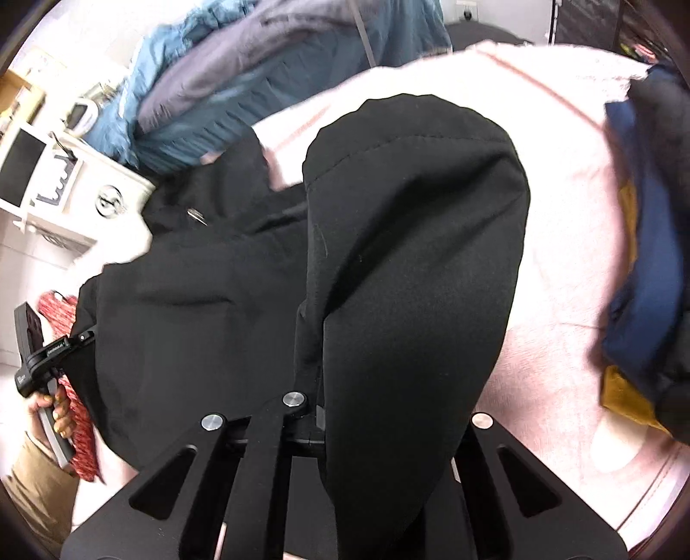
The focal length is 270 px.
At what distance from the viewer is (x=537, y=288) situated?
5.28 inches

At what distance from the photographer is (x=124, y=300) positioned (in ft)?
0.774

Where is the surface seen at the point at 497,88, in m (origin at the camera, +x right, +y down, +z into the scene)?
(0.154, -0.194, 0.178)

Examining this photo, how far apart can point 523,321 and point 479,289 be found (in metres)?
0.111

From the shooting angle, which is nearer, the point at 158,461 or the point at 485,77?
the point at 158,461

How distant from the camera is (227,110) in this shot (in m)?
0.726

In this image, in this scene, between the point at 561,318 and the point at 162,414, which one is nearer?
the point at 561,318

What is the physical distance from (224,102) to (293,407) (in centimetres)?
96.6

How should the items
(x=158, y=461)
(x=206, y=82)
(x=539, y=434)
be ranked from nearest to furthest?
(x=158, y=461) → (x=539, y=434) → (x=206, y=82)

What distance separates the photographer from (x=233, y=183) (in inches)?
9.61

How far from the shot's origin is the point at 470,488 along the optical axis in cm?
5.1

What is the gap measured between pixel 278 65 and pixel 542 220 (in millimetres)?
727

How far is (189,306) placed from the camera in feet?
0.696

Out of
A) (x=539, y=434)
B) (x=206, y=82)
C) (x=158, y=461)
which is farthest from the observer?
(x=206, y=82)

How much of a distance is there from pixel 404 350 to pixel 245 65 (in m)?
0.815

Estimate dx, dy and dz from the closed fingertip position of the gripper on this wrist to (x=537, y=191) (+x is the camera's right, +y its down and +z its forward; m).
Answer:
(0.141, -0.103, 0.019)

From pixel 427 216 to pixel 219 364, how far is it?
187 mm

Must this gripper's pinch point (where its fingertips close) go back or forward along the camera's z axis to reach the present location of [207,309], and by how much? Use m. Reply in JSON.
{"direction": "forward", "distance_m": 0.077}

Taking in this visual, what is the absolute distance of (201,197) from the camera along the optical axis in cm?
25.0

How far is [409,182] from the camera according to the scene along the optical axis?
0.057 m

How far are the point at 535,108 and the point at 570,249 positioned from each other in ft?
0.471

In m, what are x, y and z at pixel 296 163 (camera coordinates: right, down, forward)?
(-0.048, -0.119, 0.248)

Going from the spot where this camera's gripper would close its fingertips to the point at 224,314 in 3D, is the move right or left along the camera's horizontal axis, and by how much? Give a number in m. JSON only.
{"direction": "left", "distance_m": 0.098}

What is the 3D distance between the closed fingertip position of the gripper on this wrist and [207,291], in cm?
14.1

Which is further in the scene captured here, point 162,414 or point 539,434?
point 162,414

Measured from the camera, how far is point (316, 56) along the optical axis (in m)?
0.487

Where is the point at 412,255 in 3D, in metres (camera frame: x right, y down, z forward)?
(0.016, -0.006, 0.060)
